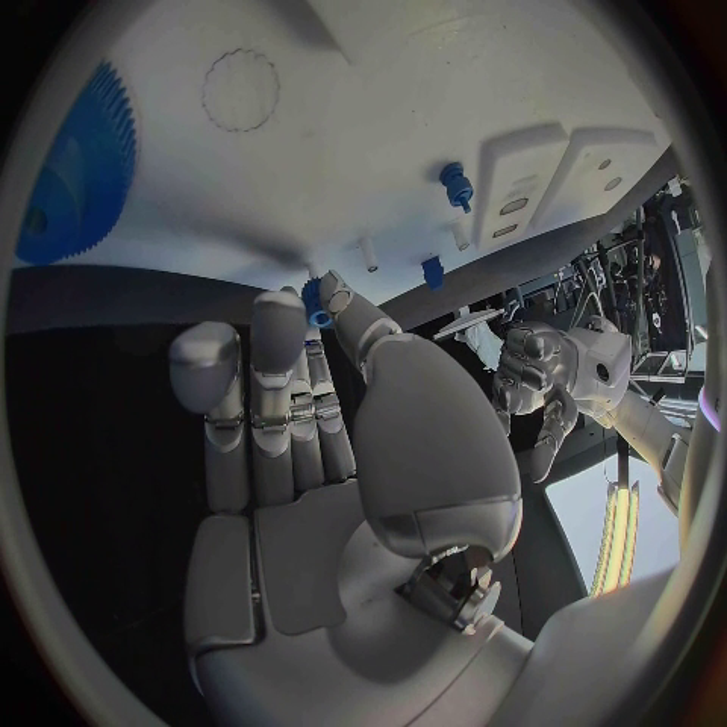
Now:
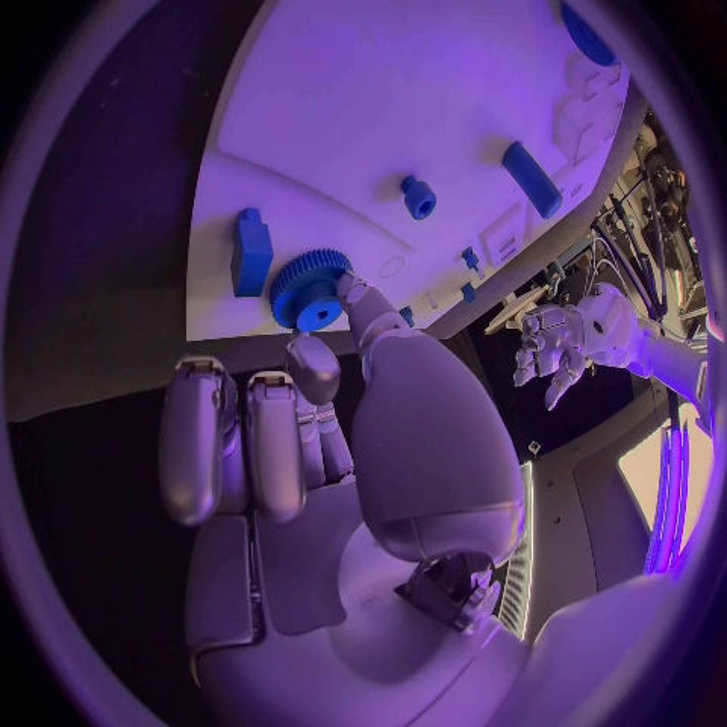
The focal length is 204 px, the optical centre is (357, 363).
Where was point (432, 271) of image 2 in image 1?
[372, 180]
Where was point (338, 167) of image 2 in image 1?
out of view
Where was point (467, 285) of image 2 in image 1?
[432, 259]
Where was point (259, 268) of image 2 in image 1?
moved
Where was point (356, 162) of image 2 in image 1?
out of view
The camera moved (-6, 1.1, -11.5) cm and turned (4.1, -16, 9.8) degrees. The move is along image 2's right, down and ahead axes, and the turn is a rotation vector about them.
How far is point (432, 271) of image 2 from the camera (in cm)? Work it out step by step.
In image 1: (372, 180)
Lens distortion: too large to triangulate
Depth by eye ≈ 19.9 cm
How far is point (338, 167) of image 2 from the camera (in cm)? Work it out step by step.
In image 1: out of view, so can't triangulate
Depth by eye ≈ 6.3 cm
